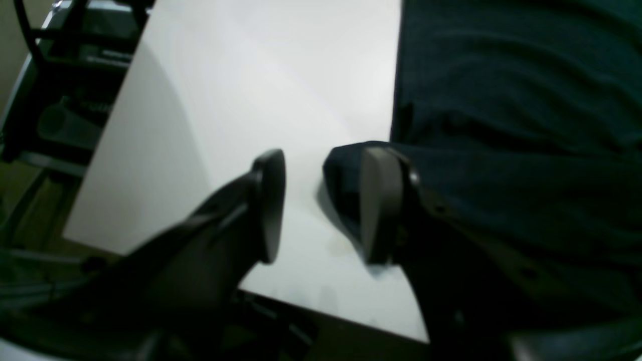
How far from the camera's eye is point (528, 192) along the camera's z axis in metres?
0.191

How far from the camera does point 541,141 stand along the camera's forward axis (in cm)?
20.0

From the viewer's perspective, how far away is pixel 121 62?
0.815 meters

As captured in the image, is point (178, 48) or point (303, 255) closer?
point (303, 255)

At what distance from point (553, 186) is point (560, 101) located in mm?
70

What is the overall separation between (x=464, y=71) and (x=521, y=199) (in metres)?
0.111

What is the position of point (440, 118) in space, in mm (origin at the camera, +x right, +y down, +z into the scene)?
(90, -51, 214)

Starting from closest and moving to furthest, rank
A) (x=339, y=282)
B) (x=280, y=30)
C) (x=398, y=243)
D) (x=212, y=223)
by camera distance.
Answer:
1. (x=212, y=223)
2. (x=398, y=243)
3. (x=339, y=282)
4. (x=280, y=30)

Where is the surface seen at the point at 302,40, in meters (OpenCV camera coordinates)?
(-0.023, -0.133, 0.253)

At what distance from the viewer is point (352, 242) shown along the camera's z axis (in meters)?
0.206

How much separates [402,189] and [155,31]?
0.322 metres

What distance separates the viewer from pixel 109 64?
32.21 inches

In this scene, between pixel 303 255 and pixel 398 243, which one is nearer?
pixel 398 243

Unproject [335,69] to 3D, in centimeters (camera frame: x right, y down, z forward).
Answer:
(0.8, -10.0, 24.1)

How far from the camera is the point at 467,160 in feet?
0.660

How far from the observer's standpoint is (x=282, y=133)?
9.21 inches

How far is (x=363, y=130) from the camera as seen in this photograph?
0.736 feet

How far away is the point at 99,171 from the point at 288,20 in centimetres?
22.7

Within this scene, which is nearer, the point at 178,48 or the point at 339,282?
the point at 339,282

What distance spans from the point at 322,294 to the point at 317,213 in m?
0.059

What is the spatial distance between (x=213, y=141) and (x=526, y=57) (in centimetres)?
27.0

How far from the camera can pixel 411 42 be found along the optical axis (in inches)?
9.28

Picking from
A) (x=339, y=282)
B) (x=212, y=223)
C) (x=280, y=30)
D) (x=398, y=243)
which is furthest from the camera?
(x=280, y=30)
